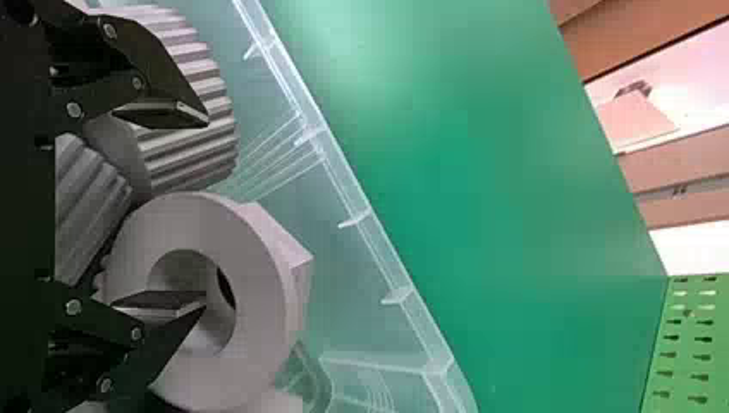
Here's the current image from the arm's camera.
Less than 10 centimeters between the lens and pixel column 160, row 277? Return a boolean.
False
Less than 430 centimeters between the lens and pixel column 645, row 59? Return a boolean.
True
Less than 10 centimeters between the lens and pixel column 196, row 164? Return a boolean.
False
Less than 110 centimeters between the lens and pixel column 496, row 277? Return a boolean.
True
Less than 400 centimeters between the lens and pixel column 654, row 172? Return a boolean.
True
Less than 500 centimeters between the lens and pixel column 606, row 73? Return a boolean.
True
